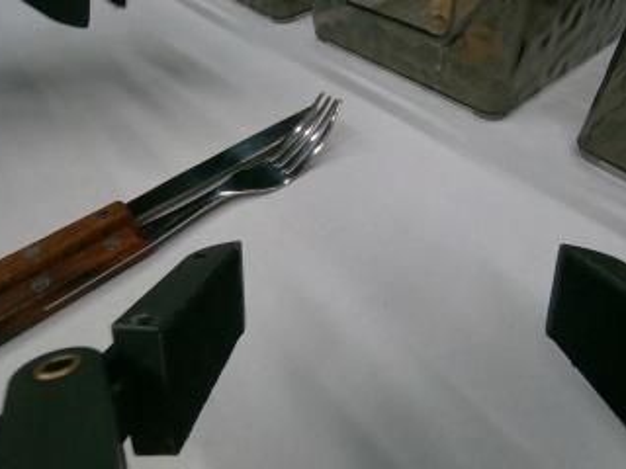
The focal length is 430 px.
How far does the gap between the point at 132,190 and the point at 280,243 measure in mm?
82

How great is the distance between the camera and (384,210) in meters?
0.176

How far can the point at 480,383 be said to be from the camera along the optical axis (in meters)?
0.124

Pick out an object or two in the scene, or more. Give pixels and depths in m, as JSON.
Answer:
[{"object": "fork", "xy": [282, 157], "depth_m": 0.201}]

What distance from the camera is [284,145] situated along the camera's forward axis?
0.206 meters

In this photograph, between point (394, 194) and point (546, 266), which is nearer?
point (546, 266)

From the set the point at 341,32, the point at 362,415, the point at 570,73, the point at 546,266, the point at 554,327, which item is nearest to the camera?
the point at 554,327

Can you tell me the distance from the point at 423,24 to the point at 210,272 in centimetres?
18.6

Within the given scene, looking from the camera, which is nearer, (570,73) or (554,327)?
(554,327)

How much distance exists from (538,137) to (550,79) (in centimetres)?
4.7

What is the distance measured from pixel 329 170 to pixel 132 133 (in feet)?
0.377

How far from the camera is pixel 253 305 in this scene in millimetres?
154

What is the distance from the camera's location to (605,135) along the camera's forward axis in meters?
0.168

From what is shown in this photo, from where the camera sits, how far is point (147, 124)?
0.242 metres

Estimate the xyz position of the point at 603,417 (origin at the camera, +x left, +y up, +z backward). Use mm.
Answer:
(-82, -52, -112)

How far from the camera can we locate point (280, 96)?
0.799 ft

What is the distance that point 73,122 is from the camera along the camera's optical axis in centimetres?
25.3

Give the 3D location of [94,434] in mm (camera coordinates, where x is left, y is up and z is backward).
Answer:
(23, -21, -47)
